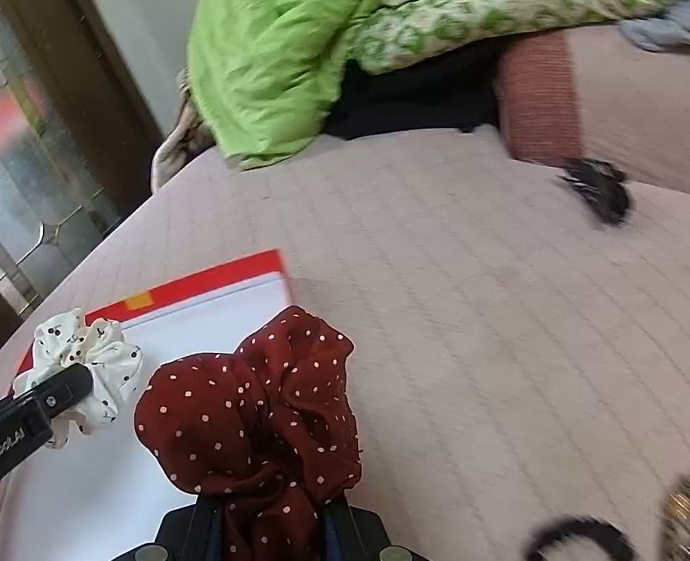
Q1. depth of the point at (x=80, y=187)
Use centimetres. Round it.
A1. About 85 cm.

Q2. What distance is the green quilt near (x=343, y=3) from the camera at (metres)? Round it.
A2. Maybe 0.51 m.

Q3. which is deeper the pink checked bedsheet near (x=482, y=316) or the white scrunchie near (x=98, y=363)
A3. It would be the pink checked bedsheet.

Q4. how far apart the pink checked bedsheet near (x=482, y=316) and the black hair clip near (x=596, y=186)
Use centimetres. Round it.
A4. 20 cm or so.

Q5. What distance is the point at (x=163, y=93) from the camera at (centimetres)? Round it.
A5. 99 cm or so.

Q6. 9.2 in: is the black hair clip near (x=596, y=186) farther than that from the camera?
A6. yep

